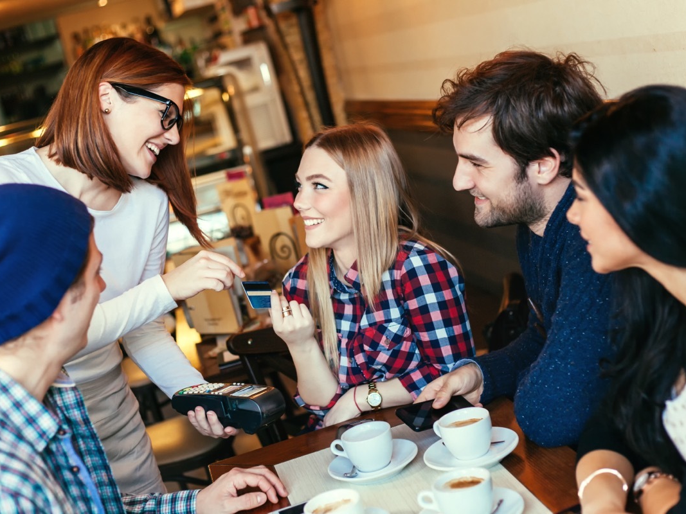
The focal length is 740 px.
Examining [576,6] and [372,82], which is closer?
[576,6]

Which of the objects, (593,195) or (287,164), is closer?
(593,195)

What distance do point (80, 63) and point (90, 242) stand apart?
3.06 feet

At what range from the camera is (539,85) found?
1656 mm

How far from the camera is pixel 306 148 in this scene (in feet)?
7.19

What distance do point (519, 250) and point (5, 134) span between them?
3.43 meters

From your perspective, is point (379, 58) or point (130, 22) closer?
point (379, 58)

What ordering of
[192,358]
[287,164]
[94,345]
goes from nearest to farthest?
[94,345], [192,358], [287,164]

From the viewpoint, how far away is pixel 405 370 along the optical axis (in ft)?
6.62

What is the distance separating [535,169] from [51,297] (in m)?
1.09

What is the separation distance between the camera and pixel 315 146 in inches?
84.1

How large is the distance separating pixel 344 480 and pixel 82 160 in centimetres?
106

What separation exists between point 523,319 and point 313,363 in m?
0.79

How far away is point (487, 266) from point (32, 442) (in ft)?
7.49

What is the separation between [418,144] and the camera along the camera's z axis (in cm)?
371

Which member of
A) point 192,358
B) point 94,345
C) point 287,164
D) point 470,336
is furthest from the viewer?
point 287,164

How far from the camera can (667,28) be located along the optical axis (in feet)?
5.72

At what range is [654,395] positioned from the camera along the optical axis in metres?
1.17

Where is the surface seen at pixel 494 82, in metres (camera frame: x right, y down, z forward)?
(0.35, -0.41, 1.71)

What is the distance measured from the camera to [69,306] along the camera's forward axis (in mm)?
1111

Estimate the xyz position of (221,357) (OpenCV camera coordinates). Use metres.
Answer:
(-0.44, 0.36, 2.66)

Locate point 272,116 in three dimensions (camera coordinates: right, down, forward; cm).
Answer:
(-56, -112, 585)

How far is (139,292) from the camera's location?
176cm
